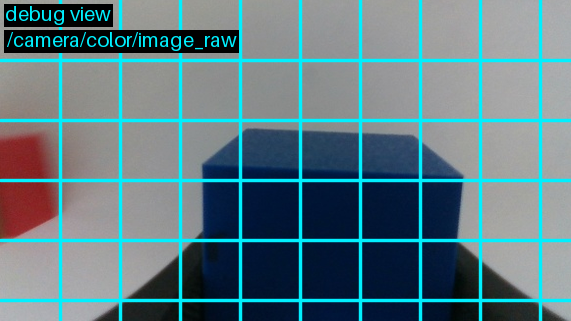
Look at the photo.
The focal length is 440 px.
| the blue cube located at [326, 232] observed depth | 9 centimeters |
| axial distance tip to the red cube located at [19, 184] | 11 centimeters |
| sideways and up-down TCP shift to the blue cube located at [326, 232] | 0 centimeters to the right; 2 centimeters up |
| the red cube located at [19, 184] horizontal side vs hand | left |
